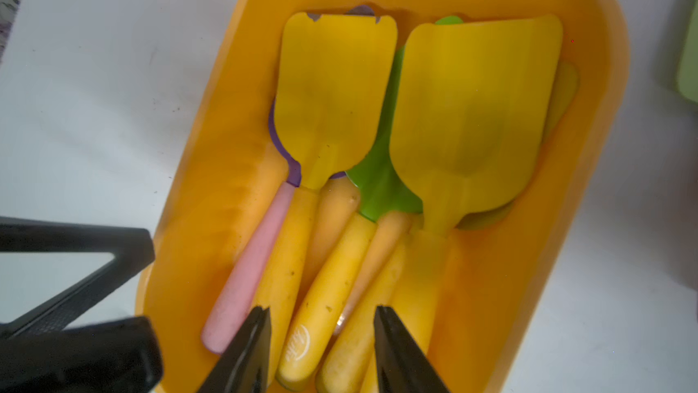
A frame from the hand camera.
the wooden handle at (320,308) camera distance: 159 millimetres
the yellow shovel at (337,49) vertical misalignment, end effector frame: up by 73 millimetres
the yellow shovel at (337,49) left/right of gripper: right
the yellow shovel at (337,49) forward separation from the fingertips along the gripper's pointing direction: 109 millimetres
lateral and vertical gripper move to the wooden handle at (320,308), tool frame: right by 3 millimetres, down by 52 millimetres
